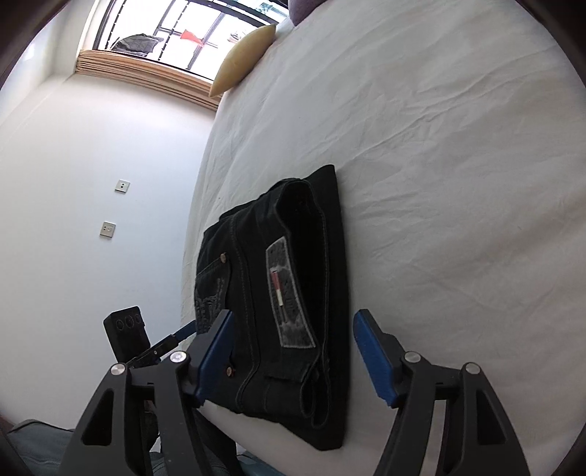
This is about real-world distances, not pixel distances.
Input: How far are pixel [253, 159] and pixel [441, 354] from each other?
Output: 0.366 meters
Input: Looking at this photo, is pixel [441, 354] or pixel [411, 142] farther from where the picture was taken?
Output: Pixel [411, 142]
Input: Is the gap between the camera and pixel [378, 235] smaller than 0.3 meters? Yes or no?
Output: Yes
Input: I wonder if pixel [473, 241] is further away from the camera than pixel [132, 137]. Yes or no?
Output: No
